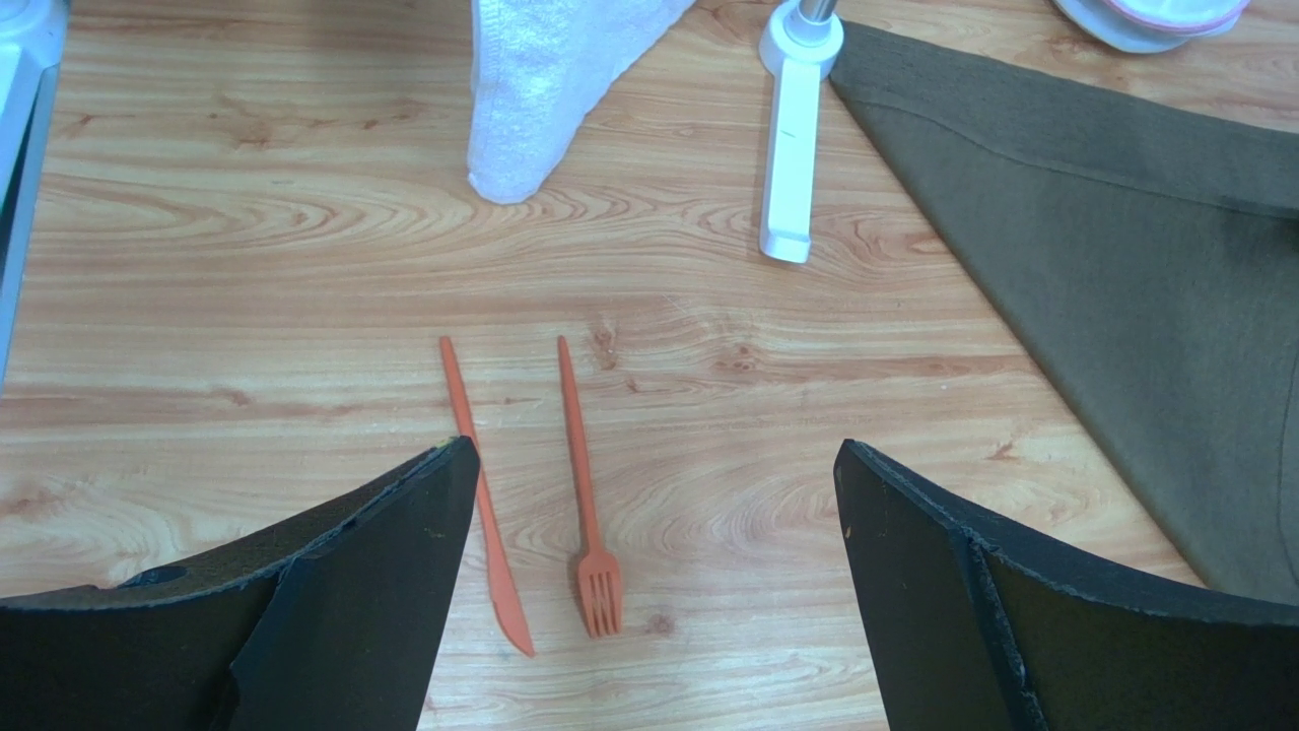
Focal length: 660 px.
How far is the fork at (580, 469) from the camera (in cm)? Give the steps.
Physical size ≈ 17.7 cm
Endpoints: (559, 338), (608, 635)
Size in pixels = √((608 - 559)² + (635 - 338)²) = 301 px
Depth = focal length × physical size / size in pixels = 660 × 17.7 / 301 = 38.8 cm
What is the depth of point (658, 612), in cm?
38.1
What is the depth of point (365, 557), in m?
0.093
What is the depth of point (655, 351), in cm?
42.2
